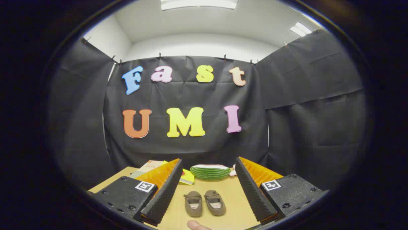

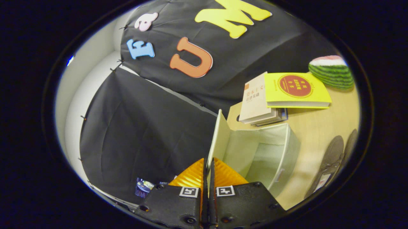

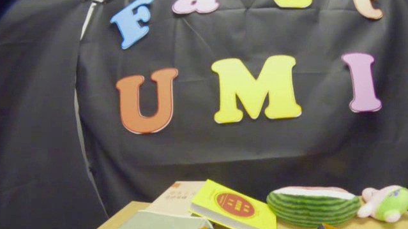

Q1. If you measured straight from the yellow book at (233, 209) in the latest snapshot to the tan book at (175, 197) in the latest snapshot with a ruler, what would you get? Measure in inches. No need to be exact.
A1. 8 in

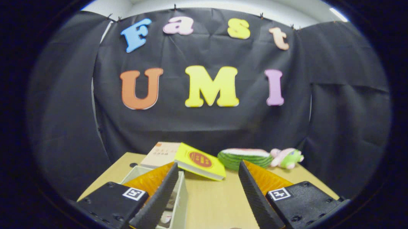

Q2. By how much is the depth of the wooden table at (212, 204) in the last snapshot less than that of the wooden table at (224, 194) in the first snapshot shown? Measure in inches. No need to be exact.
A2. 5 in

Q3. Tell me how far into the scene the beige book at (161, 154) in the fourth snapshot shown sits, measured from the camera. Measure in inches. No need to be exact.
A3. 23 in

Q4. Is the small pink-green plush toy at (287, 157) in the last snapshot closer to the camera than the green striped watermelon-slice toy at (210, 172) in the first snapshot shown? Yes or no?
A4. yes

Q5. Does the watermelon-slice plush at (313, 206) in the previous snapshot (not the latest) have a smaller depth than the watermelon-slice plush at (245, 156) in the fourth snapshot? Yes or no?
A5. yes

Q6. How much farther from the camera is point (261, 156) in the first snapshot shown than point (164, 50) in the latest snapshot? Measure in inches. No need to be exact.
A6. 9 in

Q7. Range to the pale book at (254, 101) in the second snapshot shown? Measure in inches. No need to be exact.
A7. 17 in

